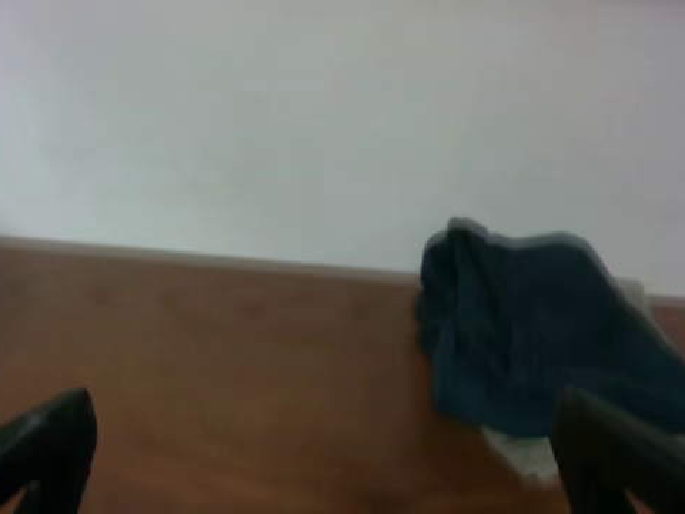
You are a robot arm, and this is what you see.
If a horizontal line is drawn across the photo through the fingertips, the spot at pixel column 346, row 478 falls below it.
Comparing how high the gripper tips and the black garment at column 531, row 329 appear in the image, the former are lower.
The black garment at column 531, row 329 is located 42 centimeters from the end effector's fingertips.
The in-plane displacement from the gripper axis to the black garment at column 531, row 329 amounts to 21 centimeters to the right and 19 centimeters down.
